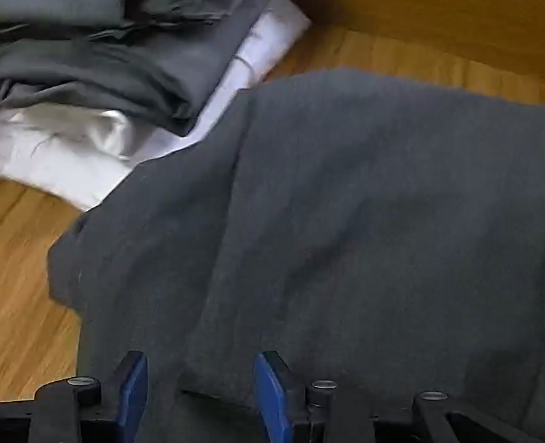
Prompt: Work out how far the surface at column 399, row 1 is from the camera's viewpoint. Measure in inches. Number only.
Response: 16.2

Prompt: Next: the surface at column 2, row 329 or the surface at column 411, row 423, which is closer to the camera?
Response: surface at column 411, row 423

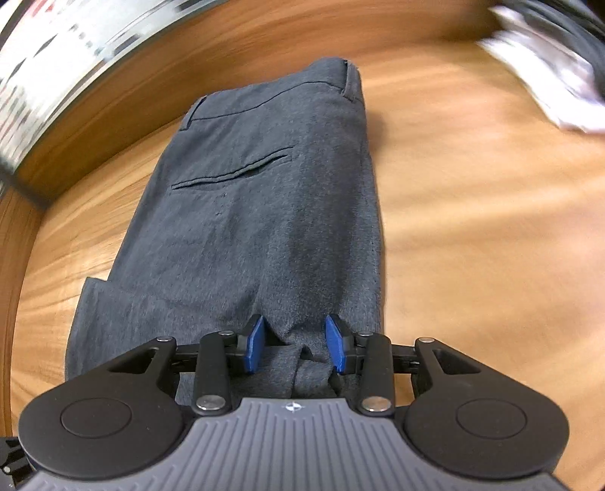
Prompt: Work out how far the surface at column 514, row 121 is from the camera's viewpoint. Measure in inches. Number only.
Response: 7.3

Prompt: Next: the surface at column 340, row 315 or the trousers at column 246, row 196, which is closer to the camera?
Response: surface at column 340, row 315

